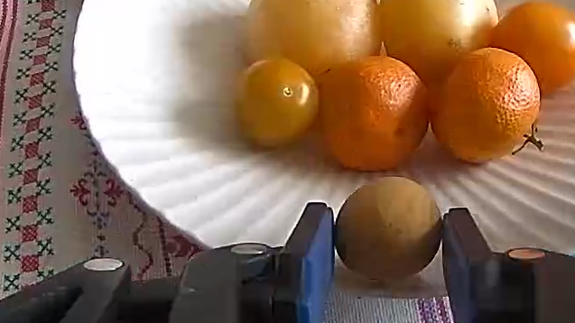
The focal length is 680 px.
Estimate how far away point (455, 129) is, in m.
0.212
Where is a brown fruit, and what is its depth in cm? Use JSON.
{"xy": [388, 229], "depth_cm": 14.2}
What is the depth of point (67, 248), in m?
0.190
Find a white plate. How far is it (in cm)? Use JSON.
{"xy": [155, 82], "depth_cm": 22.1}
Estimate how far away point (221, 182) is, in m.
0.196
